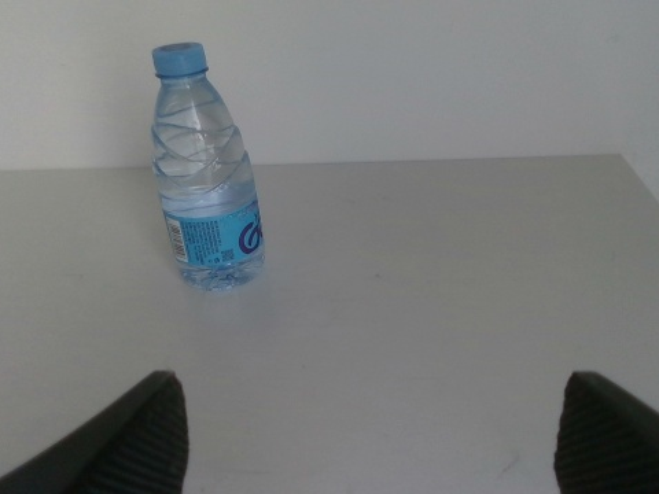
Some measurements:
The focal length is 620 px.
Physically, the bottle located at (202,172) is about 16.6 centimetres in length.
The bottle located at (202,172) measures 6.1 centimetres across.
